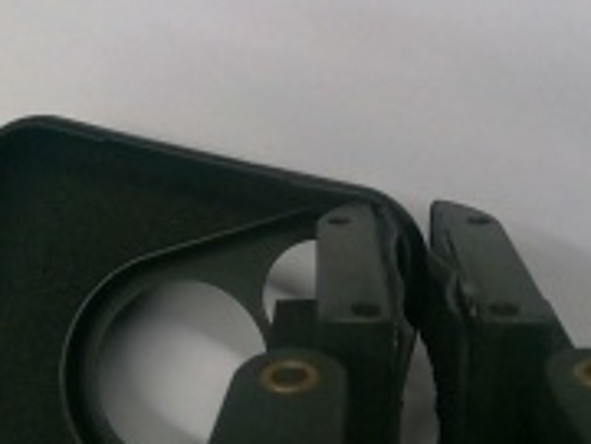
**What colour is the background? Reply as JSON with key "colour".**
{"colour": "light grey"}

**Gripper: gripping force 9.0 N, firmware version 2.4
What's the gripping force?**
9.0 N

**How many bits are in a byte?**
Eight bits

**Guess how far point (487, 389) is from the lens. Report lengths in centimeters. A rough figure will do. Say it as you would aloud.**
seven centimetres

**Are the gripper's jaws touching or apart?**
The jaws are slightly apart, with a narrow gap between them.

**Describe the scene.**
A dark, rounded item with round cutouts, resembling a case, is seen against a plain pale surface. Two dark gripper jaws reach in from the bottom right, close to the item's edge. The picture is soft and rather dim.

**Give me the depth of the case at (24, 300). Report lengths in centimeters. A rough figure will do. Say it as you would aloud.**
ten centimetres

